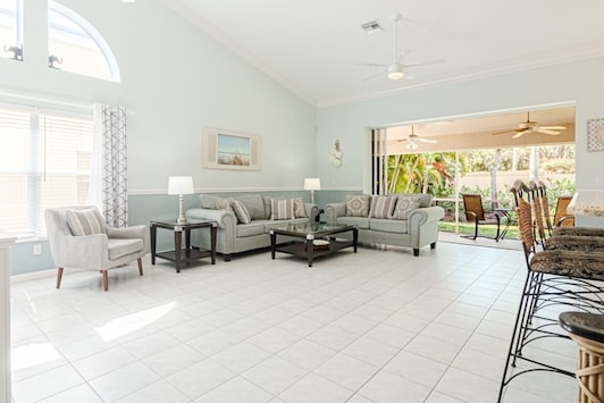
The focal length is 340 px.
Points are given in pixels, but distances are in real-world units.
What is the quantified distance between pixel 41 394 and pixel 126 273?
262 centimetres

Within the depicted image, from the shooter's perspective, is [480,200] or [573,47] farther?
[480,200]

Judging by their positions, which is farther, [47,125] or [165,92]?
[165,92]

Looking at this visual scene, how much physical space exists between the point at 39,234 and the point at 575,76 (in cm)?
752

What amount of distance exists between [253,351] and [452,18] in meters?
4.64

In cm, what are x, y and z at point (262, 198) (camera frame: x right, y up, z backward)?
(-73, 7, -630)

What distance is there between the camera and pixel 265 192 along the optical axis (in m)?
6.81

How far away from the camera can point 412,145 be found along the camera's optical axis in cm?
831

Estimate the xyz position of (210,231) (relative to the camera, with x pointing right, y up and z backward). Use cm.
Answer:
(-132, -42, -493)

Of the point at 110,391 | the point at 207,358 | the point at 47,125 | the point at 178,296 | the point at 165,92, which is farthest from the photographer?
the point at 165,92

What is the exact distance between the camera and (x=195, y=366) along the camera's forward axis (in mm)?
2173

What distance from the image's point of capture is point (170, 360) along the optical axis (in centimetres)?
224

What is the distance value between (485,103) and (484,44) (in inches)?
42.4

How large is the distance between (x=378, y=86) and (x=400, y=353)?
553 cm

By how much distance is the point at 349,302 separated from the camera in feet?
10.9

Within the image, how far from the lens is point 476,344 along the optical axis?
2480mm

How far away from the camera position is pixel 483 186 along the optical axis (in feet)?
27.2

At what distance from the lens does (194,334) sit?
2614mm

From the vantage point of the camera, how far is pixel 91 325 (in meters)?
2.78

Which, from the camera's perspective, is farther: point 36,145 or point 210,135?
point 210,135

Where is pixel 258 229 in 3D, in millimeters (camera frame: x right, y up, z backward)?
(-685, -437, -5350)

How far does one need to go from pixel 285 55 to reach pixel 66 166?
3.92 metres

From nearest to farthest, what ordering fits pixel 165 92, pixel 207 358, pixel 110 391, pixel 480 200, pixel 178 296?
pixel 110 391
pixel 207 358
pixel 178 296
pixel 165 92
pixel 480 200
